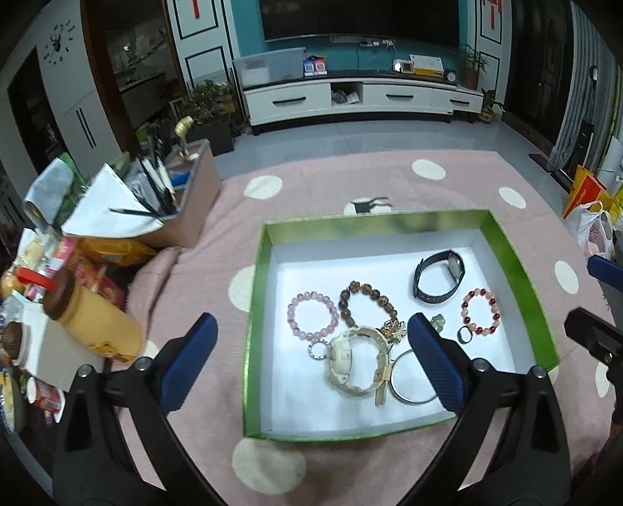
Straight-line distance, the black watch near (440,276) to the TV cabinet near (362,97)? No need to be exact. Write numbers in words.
One hundred seventy centimetres
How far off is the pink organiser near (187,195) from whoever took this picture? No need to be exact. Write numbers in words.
Thirty-two centimetres
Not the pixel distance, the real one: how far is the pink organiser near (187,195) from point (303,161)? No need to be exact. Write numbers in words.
Twenty-four centimetres
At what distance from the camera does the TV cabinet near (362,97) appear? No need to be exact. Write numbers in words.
One hundred fifty-one centimetres
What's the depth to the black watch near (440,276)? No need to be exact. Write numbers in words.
Twenty-seven centimetres
